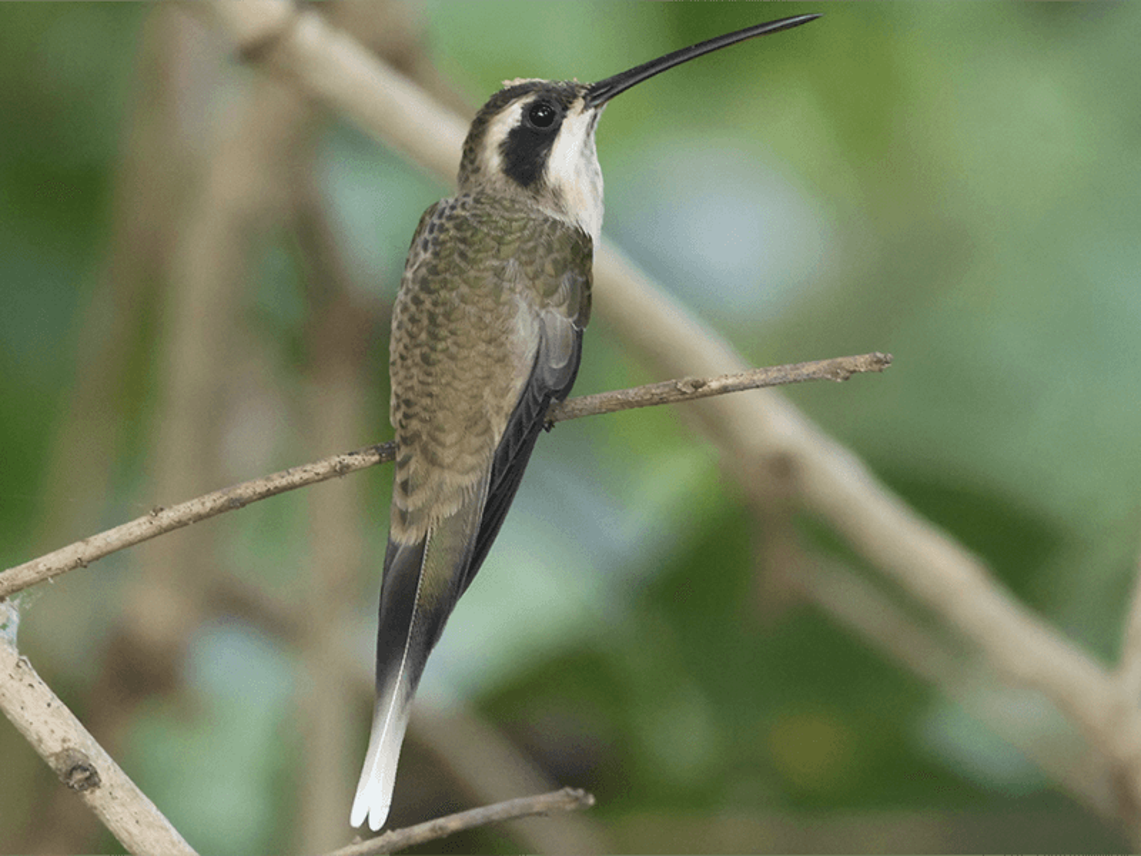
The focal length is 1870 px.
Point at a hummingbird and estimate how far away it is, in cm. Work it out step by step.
Location: (487, 363)
Edges: (350, 819), (572, 83)
Size in the image = sqrt((572 - 350)^2 + (819 - 83)^2) = 769 px
Actual size ≈ 11.5 cm
Distance from the camera = focal length * actual size / size in the image = 1870 * 11.5 / 769 = 28.0 cm
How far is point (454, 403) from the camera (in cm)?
27.3
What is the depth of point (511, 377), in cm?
27.5
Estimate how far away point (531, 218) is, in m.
0.297
